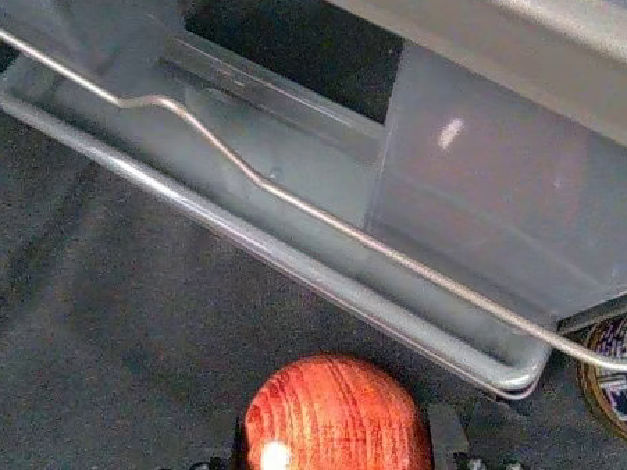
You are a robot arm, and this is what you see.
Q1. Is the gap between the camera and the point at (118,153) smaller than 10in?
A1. Yes

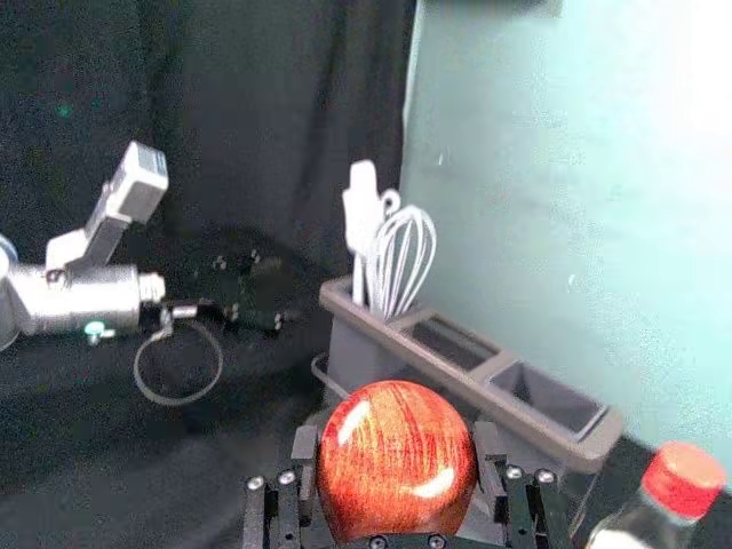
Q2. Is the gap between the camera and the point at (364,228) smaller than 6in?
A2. No

